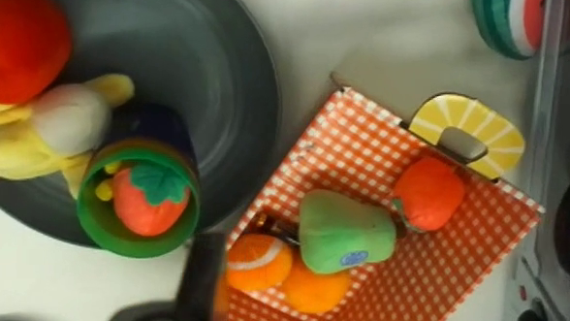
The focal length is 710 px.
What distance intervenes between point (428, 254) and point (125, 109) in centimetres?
26.4

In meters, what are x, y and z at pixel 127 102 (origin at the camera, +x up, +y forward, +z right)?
(0.044, 0.536, -0.119)

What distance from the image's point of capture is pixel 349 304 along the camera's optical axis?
63.6 centimetres

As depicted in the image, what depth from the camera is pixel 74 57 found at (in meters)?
0.523

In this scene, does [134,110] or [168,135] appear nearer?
[168,135]

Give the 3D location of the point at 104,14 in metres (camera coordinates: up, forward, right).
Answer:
(0.105, 0.511, -0.130)

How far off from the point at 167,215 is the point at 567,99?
0.924 feet

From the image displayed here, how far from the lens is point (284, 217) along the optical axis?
1.933ft

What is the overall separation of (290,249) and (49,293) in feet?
0.740

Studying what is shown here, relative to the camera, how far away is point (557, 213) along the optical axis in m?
0.408

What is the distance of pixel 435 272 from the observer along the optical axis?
1.833ft

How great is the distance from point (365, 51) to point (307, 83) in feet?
0.165

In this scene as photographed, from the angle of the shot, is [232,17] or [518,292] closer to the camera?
[232,17]

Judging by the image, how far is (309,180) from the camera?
57.7 centimetres

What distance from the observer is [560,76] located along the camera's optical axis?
1.619 feet

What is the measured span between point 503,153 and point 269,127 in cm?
16.8

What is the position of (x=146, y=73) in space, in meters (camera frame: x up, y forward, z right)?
(0.065, 0.534, -0.104)

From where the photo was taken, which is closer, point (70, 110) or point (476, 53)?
point (70, 110)

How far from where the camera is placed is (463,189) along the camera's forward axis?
55.2 cm

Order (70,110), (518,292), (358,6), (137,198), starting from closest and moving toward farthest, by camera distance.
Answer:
(137,198) → (70,110) → (358,6) → (518,292)

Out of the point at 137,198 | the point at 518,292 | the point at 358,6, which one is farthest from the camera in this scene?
the point at 518,292

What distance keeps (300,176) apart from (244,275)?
91 millimetres

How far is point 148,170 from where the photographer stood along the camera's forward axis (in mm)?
449
